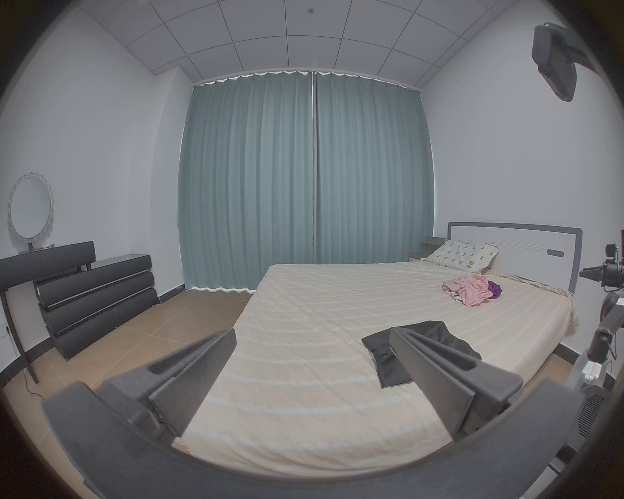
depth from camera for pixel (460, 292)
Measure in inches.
approx. 27 in

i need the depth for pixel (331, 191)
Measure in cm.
approx. 183 cm

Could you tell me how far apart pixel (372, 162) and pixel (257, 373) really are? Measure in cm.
approx. 216 cm

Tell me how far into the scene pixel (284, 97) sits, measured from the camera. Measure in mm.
approx. 1628 mm

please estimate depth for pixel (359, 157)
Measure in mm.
approx. 1791 mm

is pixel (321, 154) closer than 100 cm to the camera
no

